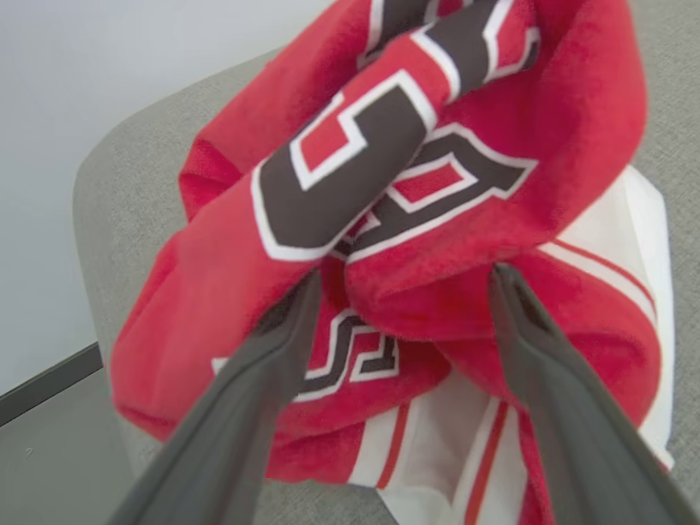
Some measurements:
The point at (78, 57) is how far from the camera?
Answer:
37.4 centimeters
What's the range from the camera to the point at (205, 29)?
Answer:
40.2 centimeters
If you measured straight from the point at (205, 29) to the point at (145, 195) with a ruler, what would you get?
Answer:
26.7 centimeters
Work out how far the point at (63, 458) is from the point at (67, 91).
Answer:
40.7 centimeters
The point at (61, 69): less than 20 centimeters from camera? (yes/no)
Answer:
No
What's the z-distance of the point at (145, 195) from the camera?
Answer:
21.3 centimeters
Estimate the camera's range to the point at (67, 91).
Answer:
38.9 centimeters
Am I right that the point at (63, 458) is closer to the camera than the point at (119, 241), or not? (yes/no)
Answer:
No
